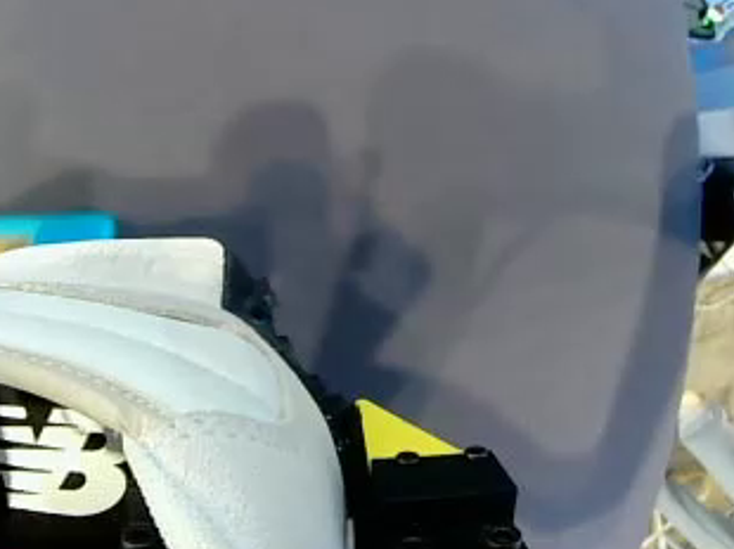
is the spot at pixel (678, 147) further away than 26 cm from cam Yep
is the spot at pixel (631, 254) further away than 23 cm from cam Yep
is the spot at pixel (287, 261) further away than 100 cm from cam Nope
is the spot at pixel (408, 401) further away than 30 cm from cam Yep
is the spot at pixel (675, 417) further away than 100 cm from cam Nope
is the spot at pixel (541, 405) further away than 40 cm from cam Yep
